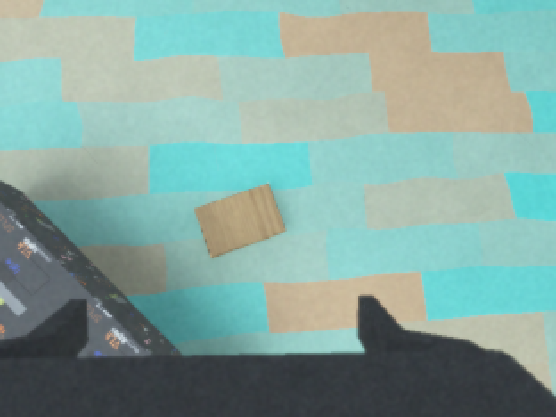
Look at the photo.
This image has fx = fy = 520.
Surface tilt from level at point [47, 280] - 0 deg
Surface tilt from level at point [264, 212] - 0 deg
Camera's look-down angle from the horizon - 79 deg
